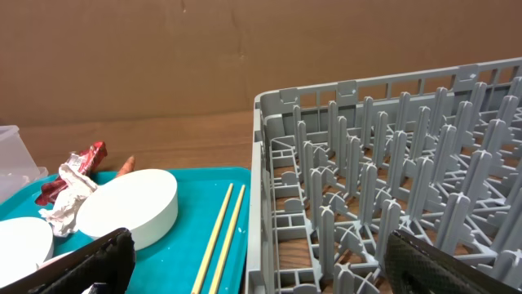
Query: You're trying to reach the thin light wooden chopstick at pixel (200, 278). Move left or right?
Result: Left.
Query: In this wrist-cam shot, is the white round bowl at pixel (133, 203) on the left or the right side of the fingers?
Result: Left.
Query: vertical offset, wrist-cam image, gripper line to the thin light wooden chopstick at pixel (200, 278)
Result: Down 16.1 centimetres.
